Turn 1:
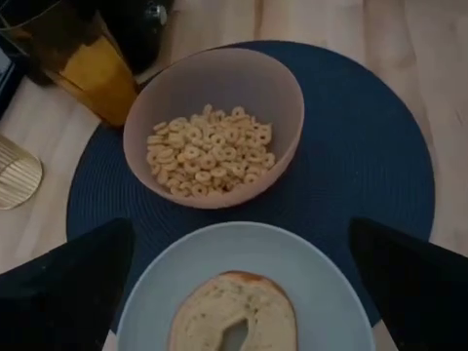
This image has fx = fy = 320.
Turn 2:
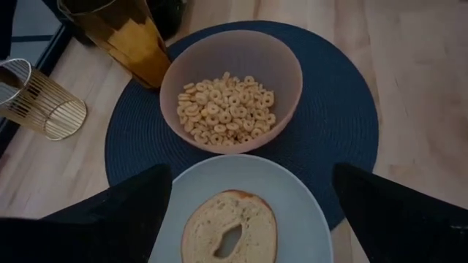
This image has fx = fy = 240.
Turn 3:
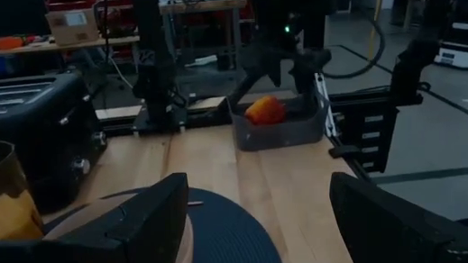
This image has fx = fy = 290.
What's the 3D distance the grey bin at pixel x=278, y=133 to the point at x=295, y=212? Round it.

Approx. 19 centimetres

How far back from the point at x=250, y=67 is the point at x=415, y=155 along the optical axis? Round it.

Approx. 138 centimetres

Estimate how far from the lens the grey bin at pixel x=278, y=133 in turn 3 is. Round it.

Approx. 58 centimetres

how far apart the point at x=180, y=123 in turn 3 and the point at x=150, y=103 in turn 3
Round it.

Approx. 8 centimetres

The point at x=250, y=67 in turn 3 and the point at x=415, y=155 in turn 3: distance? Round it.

Approx. 185 centimetres

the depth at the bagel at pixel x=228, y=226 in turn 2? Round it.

Approx. 24 centimetres

